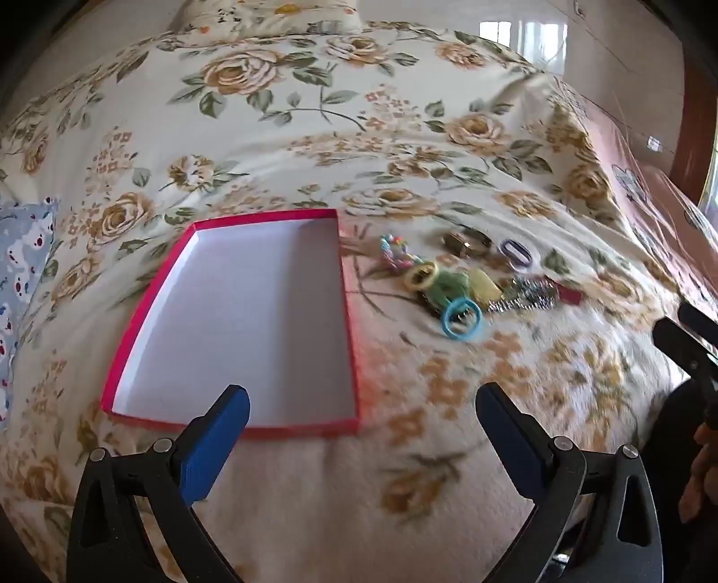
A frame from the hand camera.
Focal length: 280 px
Query: How far does the spot at (360, 452) lie from the point of view of this shot (inches)? Just the number.
Result: 6.6
Query: Need to know if the spot at (467, 311) is further from the camera than the spot at (493, 397). Yes or no?
Result: Yes.
Query: Can you tell me which is farther away, the spot at (424, 227) or the spot at (233, 328)?
Result: spot at (424, 227)
Query: By what amount is the spot at (149, 171) deeper than the spot at (262, 264) (inches)? Just the number.
Result: 3.1
